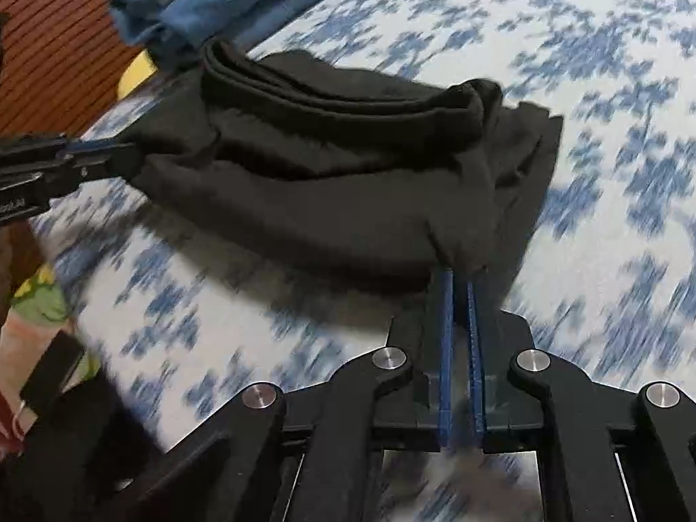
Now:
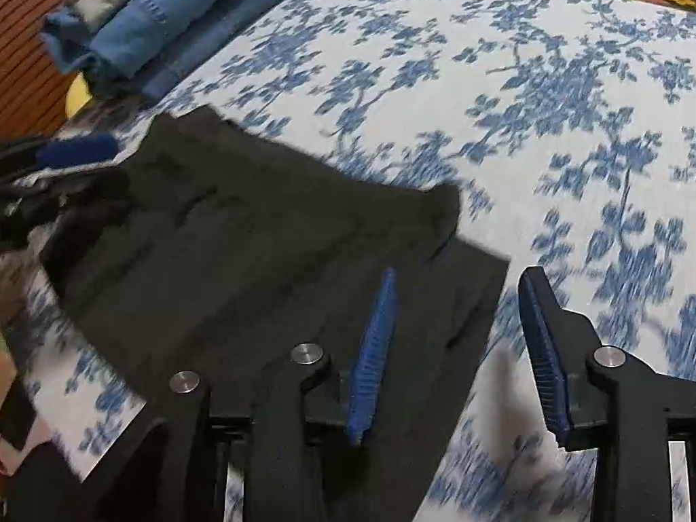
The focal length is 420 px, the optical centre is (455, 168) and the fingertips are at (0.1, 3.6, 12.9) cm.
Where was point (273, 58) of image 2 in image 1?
[332, 33]
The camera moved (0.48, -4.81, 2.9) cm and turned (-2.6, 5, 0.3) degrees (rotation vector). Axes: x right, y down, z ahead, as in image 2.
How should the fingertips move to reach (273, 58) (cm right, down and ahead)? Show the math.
Same point in image 1: (332, 33)
Lens distortion: large, but it mostly cancels out here
With the camera's turn undone = (332, 33) rotated by (2.6, -5, -0.3) degrees = (288, 8)
Parallax in y = 8 - 58 = -50 px
Pixels from centre = 8 - 168 = -160 px
Depth = (focal length * move down - pixels from centre * move ahead) / parallax = (420 * (-4.81) - (-160) * 2.9) / (-50) = (-2020.2 - (-464)) / (-50) = -1556.2 / (-50) = 31.1 cm
Right of the camera ≈ -14.9 cm
Down from the camera ≈ -9.0 cm
From the fingertips = (right, down, depth) - fingertips = (-14.9, -9.0, 31.1) - (0.1, 3.6, 12.9) = (-15.0, -12.6, 18.2) cm
Between the fingers? no
